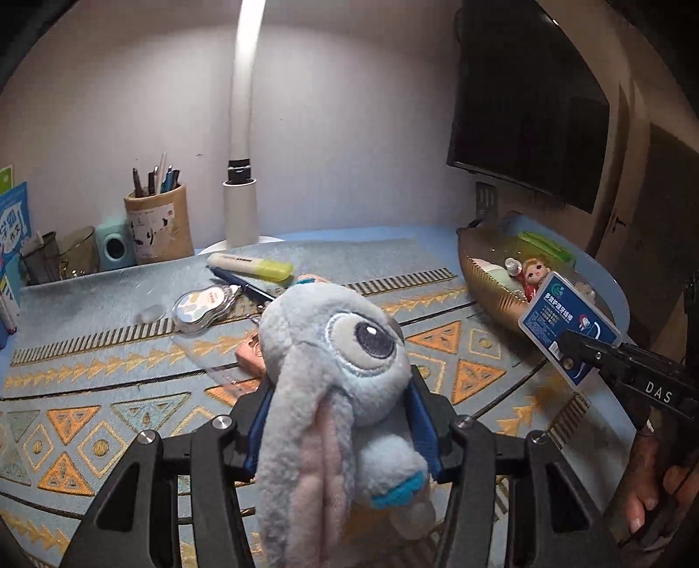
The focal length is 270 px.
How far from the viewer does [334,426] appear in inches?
2.87

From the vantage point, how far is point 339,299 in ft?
0.330

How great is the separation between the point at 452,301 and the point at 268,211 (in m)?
0.302

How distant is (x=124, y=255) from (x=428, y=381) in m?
0.419

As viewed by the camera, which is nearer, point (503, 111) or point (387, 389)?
point (387, 389)

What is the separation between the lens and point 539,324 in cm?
17.6

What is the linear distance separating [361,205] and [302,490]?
0.461 metres

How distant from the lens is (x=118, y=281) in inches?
9.62

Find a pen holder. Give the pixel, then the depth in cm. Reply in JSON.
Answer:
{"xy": [159, 225], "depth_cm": 26.2}

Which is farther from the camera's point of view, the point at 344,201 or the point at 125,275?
the point at 344,201

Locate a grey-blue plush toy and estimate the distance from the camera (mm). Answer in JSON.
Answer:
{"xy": [332, 372], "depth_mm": 80}

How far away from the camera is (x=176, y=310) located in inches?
9.21

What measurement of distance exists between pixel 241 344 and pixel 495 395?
22.7 cm

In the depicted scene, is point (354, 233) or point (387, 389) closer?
point (387, 389)

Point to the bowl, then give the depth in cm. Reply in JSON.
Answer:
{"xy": [485, 284], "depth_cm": 26.1}

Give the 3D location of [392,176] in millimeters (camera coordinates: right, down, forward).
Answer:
(91, -227, 452)

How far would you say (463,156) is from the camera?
374 millimetres

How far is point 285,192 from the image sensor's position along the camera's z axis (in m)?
0.391

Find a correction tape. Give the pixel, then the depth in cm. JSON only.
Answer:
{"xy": [203, 306], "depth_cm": 23.8}

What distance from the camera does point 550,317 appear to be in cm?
16.6

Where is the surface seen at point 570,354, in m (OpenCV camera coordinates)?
(0.171, 0.041, 0.145)
